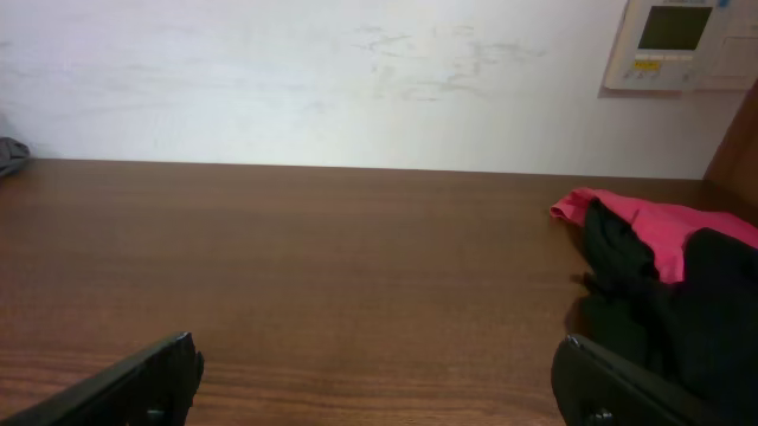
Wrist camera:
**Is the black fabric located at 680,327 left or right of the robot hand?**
right

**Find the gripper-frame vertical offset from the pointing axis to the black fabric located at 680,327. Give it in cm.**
13.4 cm down

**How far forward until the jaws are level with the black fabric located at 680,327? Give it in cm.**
16.3 cm

